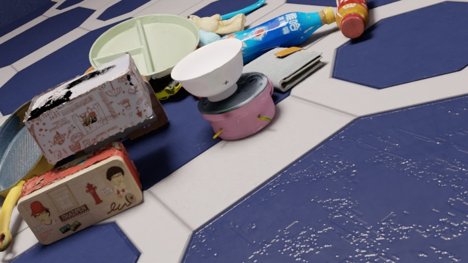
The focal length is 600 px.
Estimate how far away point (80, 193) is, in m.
0.851
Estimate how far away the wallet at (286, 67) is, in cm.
104.5
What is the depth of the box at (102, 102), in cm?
96.8
